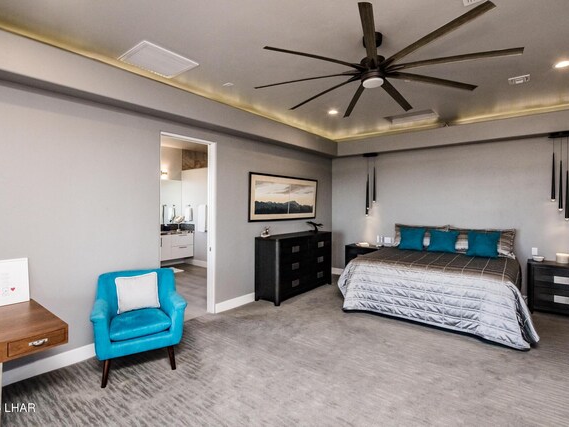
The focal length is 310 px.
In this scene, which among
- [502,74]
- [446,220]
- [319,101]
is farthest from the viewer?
[446,220]

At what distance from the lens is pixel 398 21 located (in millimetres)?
2490

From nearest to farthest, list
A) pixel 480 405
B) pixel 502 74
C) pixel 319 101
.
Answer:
1. pixel 480 405
2. pixel 502 74
3. pixel 319 101

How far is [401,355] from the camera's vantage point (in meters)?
3.21

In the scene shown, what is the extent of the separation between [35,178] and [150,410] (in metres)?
2.23

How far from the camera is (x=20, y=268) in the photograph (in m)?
2.69

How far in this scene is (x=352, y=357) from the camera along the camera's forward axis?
3.15 metres

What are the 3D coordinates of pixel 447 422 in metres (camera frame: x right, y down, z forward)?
(1.15, 1.47, 2.20)

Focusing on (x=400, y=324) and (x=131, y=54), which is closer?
(x=131, y=54)

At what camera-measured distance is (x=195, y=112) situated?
3787 millimetres

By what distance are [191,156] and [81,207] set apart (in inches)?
207

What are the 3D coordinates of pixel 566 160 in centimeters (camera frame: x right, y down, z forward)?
(425, -80, 471)

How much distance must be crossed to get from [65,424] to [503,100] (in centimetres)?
597

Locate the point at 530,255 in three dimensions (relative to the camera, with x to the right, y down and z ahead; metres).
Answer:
(3.90, 0.67, 4.95)

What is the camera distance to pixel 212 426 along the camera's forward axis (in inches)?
84.9

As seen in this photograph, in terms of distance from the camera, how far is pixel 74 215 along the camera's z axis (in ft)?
10.00

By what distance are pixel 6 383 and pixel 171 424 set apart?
1.61m

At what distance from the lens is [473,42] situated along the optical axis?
279cm

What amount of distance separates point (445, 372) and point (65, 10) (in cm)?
436

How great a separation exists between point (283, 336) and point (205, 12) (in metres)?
3.28

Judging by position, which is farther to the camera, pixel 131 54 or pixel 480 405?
pixel 131 54

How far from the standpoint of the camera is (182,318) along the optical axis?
116 inches

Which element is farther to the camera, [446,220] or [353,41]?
[446,220]
